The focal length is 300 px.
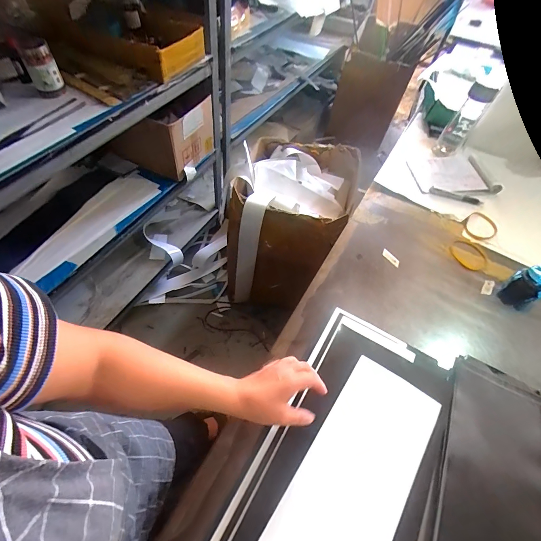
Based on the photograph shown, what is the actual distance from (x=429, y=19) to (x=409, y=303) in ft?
6.739

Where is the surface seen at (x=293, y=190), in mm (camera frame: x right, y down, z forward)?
(88, -318, 1259)

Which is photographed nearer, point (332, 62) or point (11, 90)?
point (11, 90)

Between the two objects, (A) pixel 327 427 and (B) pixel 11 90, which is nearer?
(A) pixel 327 427

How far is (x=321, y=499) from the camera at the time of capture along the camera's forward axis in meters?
0.411

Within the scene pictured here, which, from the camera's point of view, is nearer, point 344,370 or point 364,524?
point 364,524

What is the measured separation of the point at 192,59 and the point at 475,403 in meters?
1.303

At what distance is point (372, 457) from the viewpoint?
1.475ft

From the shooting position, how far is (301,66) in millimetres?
1963

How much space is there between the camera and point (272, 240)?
4.036 feet

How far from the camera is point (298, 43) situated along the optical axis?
1919mm

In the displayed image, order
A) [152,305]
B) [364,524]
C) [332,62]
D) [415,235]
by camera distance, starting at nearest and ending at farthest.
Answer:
1. [364,524]
2. [415,235]
3. [152,305]
4. [332,62]

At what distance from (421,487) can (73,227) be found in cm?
152.6

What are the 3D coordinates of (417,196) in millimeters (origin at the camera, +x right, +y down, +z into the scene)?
(381, -190, 839)

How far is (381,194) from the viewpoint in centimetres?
83.3

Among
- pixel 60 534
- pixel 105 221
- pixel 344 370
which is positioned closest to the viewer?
pixel 60 534

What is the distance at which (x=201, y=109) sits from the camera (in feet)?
4.311

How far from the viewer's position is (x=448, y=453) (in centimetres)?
46.1

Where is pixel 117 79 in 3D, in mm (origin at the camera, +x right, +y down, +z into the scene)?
(-523, -645, 1037)

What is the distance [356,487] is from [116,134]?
116.6 centimetres

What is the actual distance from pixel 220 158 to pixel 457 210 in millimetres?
1241

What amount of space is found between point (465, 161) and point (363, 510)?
35.22 inches

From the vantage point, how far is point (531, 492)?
1.445 feet
